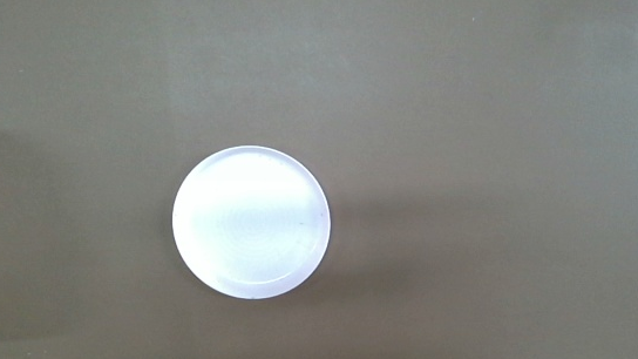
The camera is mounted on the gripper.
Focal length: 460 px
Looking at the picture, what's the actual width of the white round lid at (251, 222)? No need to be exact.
approx. 7 inches
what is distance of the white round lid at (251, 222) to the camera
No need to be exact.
approx. 22 inches
